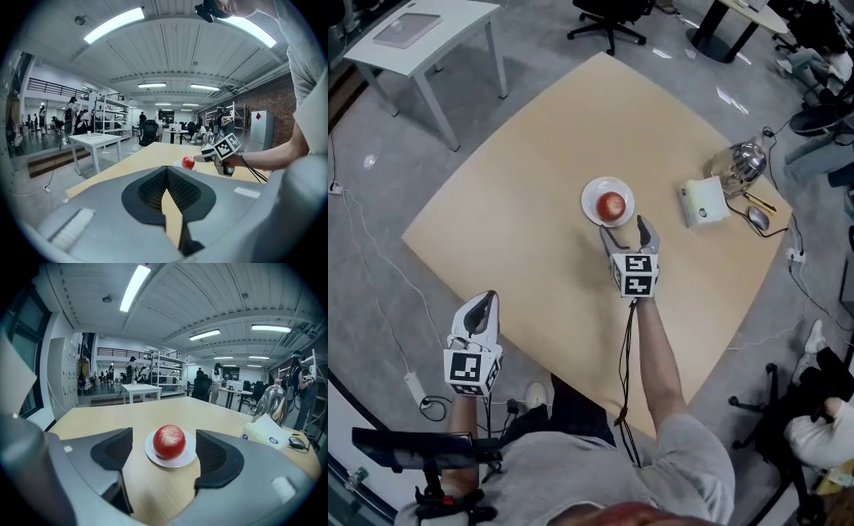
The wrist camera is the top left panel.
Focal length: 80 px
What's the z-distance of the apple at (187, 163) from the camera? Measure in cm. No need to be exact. 40 cm
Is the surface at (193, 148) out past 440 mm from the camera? yes
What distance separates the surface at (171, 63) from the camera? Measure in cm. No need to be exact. 195 cm
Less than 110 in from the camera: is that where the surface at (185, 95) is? no
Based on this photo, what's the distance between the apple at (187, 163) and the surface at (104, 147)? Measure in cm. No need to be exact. 312 cm
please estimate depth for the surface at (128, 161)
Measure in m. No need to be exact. 0.48 m
